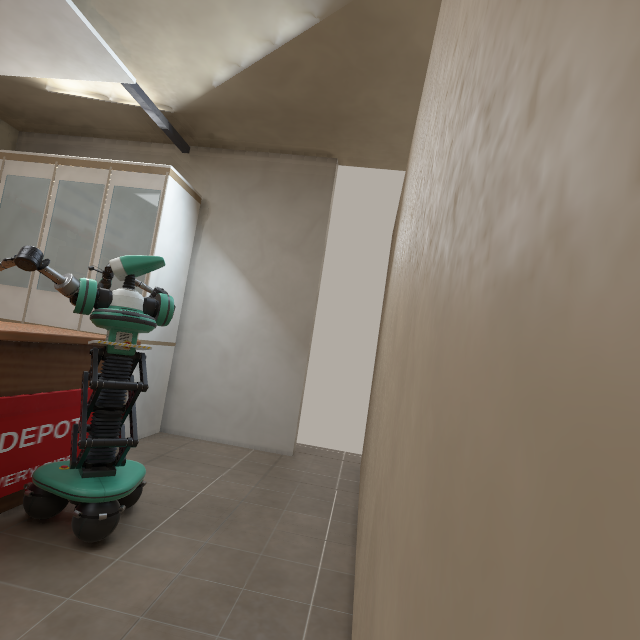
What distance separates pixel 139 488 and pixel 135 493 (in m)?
0.036

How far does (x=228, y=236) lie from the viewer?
4.217 meters

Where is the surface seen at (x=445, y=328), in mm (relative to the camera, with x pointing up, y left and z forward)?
(-11, -159, 497)

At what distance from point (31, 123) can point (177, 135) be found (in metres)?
1.880

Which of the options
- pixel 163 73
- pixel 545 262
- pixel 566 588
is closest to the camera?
pixel 566 588

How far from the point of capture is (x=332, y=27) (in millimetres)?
2504

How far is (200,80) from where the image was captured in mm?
3223

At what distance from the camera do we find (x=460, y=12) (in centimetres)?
80.9

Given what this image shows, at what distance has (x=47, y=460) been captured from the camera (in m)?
2.237

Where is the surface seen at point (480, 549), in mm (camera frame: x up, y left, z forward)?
(-155, -109, 266)

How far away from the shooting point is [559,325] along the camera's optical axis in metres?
0.199

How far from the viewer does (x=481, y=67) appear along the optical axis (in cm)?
50.0

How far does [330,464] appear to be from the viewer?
3.833 metres

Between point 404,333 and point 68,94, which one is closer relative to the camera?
point 404,333

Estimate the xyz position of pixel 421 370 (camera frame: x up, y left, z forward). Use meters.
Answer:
(-0.084, -0.169, 0.655)

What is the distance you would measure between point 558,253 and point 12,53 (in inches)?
164.15

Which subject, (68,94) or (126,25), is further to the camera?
(68,94)

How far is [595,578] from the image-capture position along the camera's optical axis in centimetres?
14.4

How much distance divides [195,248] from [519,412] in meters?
4.353

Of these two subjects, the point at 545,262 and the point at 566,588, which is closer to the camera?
the point at 566,588

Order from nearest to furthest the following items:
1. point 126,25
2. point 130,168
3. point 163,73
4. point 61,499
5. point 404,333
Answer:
point 404,333
point 61,499
point 126,25
point 163,73
point 130,168

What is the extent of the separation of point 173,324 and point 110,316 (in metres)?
2.060

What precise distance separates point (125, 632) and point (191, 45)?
3.426m
